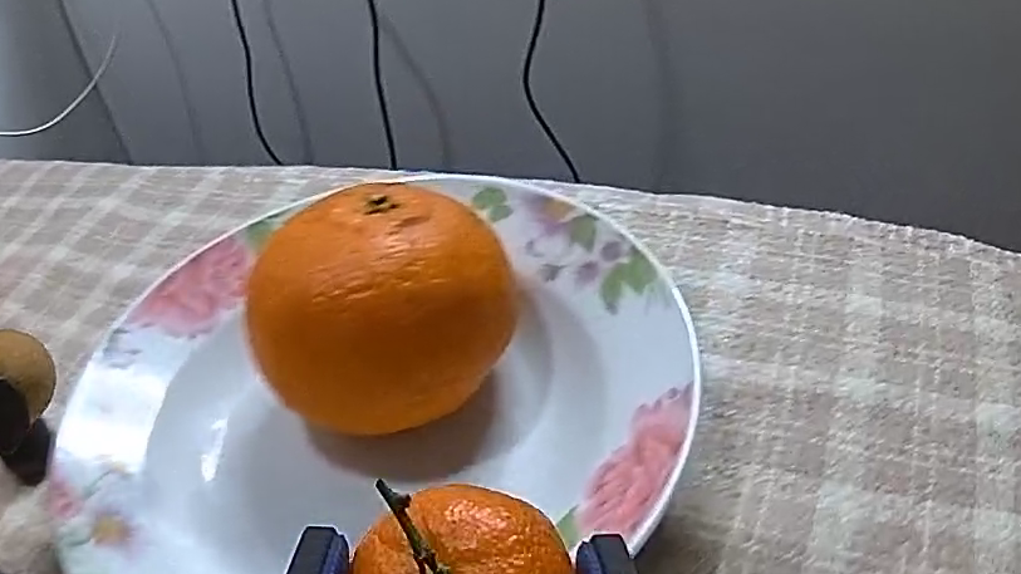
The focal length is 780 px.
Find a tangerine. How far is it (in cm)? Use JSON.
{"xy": [382, 298], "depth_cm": 18.5}
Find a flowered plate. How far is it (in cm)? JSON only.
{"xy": [186, 485], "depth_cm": 21.5}
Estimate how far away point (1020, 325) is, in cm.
21.0
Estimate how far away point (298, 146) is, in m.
0.598
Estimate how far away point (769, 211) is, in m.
0.276
